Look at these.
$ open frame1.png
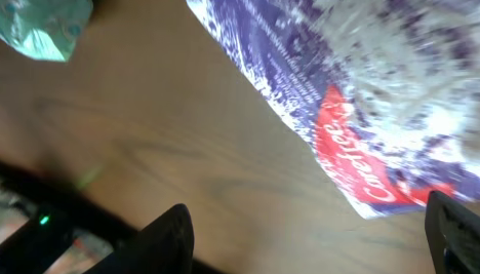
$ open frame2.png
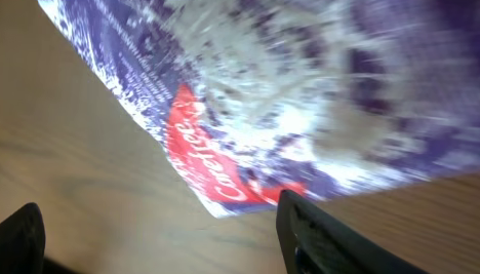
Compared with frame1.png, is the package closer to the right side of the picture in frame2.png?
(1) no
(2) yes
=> 1
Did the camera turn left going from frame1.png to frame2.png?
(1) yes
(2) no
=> 2
